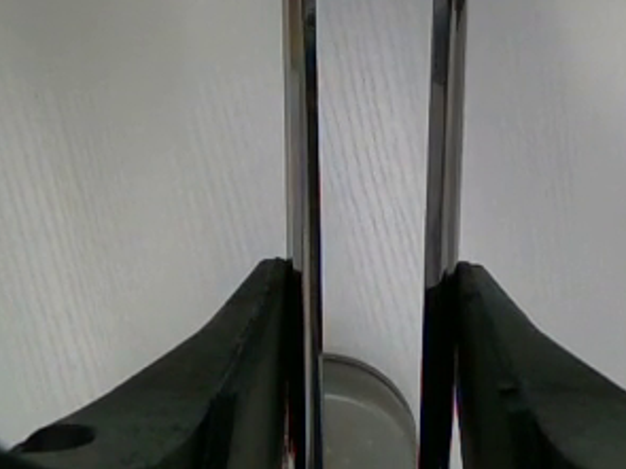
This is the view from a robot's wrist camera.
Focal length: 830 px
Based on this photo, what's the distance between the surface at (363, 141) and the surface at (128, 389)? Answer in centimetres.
approximately 30.3cm
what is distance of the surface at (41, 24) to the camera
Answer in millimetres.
approximately 353mm
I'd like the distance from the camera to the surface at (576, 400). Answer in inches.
approximately 3.3in
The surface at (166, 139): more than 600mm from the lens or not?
no
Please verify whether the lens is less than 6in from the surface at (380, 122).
no
